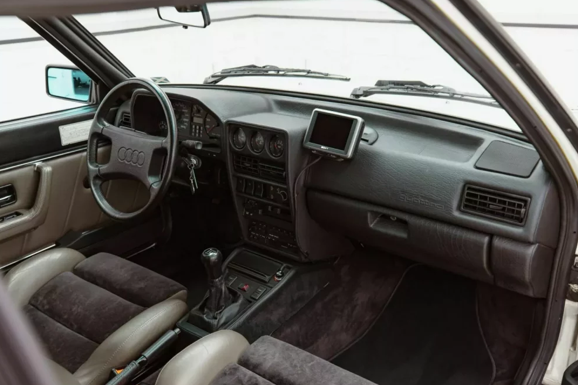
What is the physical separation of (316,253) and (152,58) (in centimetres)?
543

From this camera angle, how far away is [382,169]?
1.93 m

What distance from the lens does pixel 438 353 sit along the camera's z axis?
2218 mm

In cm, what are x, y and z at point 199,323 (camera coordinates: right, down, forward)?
(-36, 53, 195)

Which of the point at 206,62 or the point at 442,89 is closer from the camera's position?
the point at 442,89

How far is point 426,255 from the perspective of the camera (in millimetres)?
2026

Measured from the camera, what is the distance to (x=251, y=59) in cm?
407

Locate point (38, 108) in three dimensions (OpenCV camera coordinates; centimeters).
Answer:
(-143, -48, 277)

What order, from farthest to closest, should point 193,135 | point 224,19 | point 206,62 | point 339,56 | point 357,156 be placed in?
point 206,62 → point 224,19 → point 339,56 → point 193,135 → point 357,156

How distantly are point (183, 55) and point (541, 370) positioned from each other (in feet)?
20.7

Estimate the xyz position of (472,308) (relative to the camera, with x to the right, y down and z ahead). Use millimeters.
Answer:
(873, 553, 2305)

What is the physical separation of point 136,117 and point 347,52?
7.23 ft

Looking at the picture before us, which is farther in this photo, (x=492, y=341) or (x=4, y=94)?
(x=4, y=94)

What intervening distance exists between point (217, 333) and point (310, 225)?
847mm

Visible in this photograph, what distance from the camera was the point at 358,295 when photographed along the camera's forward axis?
2496 mm

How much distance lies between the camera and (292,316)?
2.31m

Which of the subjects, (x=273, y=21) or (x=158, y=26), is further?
(x=158, y=26)

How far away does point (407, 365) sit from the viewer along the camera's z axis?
86.4 inches

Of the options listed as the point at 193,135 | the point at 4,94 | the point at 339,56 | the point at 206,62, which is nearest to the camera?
the point at 193,135

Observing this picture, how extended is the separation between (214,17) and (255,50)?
2099 mm

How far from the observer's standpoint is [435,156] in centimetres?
183

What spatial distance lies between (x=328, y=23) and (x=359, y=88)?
11.0ft

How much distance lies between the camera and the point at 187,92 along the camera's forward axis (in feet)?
8.26
